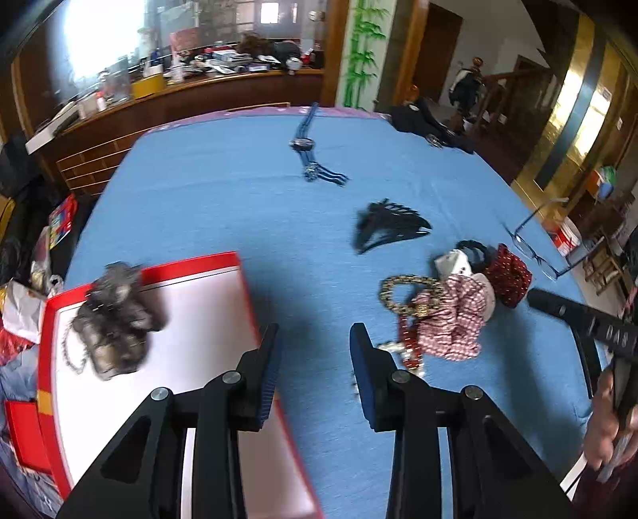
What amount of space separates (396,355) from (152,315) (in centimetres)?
21.7

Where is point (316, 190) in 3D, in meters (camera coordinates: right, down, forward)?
(-0.001, -0.109, 0.336)

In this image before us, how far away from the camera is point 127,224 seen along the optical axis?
0.886ft

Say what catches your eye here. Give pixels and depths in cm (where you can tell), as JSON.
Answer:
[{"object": "cluttered wooden counter", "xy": [191, 92], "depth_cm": 49.6}, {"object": "blue cloth", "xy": [223, 200], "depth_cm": 30.8}, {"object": "dark garment", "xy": [427, 124], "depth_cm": 50.8}, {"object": "blue bolo cord", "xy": [307, 156]}, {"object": "bead chain", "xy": [68, 351]}, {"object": "red-rimmed white tray", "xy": [235, 260], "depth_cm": 22.5}]

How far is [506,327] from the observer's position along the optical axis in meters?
0.23

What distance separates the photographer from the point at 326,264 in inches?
10.39

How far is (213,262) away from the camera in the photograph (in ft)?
0.73

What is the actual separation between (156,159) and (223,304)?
0.36m

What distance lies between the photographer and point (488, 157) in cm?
192.3

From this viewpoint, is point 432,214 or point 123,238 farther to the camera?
point 432,214

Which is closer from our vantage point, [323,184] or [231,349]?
[231,349]

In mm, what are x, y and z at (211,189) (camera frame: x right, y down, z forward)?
(-153, -114, 320)

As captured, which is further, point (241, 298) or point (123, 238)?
point (123, 238)

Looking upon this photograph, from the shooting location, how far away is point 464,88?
1755 mm

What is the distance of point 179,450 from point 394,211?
287 mm

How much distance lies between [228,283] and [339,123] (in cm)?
45.9

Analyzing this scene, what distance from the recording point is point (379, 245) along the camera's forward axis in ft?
0.94

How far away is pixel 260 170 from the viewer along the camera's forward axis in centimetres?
35.3
